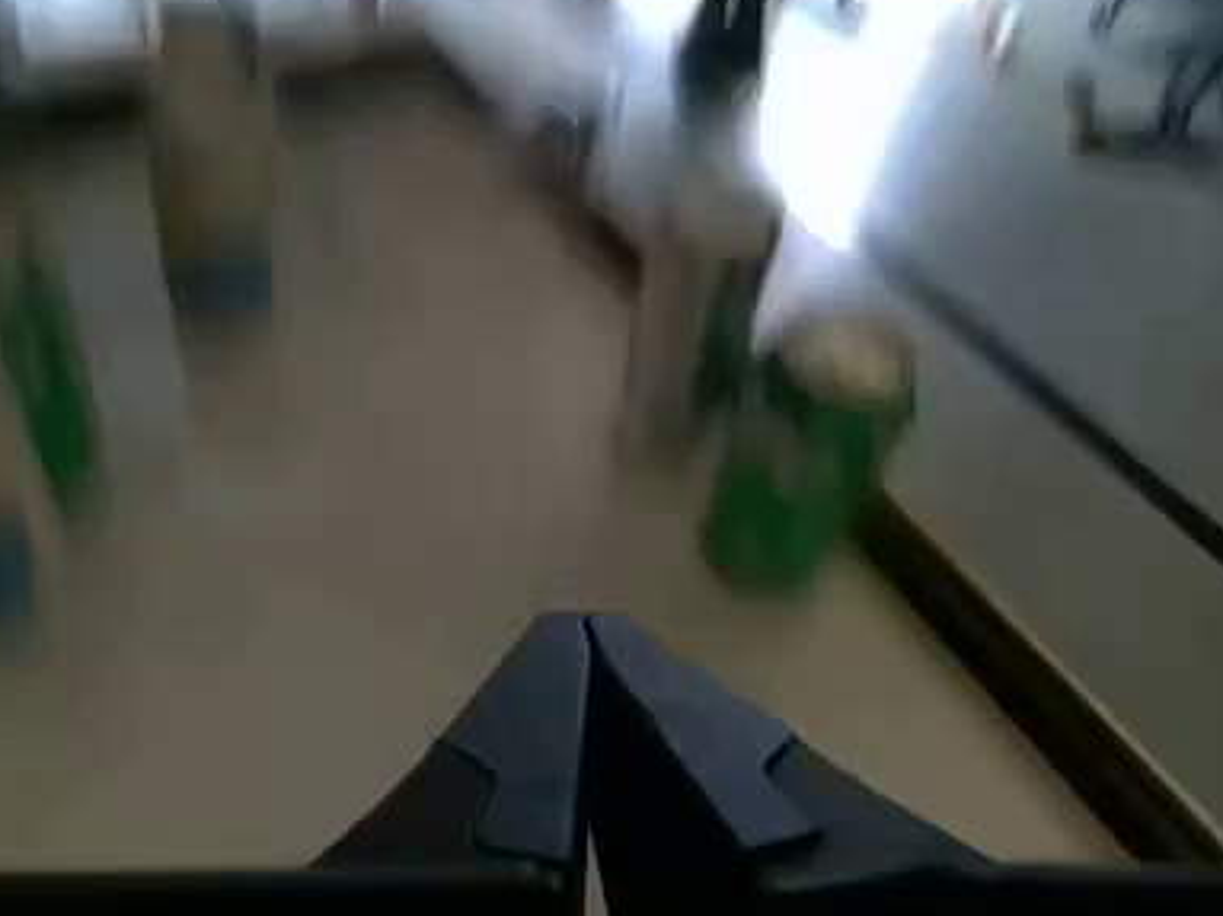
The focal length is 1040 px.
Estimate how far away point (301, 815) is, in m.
0.375
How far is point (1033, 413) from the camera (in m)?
1.993
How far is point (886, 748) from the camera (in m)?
0.419
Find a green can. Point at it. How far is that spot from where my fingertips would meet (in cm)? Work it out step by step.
Where the fingertips would meet: at (592, 654), depth ~ 10.9 cm
Green can: at (828, 400), depth ~ 37.5 cm
Ahead = object depth - fingertip depth = 37.5 - 10.9 = 26.6 cm
Right of the fingertips ~ 11.2 cm
Down from the fingertips ~ -4.7 cm
Straight-line distance = sqrt(ahead**2 + right**2 + down**2) = sqrt(26.6**2 + 11.2**2 + (-4.7)**2) = 29.2 cm
